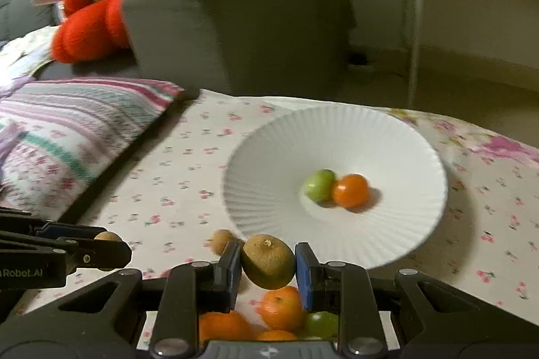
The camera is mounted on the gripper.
depth of the cherry-print cloth at (529,237)
Use millimeters. 257
the orange tomato-like fruit at (349,191), width
Use millimeters. 36
Looking at the picture, what's the actual width of the green fruit at (318,187), in millimeters? 27
If you measured from the camera, would the green fruit at (318,187) or the white ridged plate at (345,139) be closer? green fruit
Calculate the distance from the green fruit at (318,187) to the orange tomato-like fruit at (349,191). Use millimeters. 31
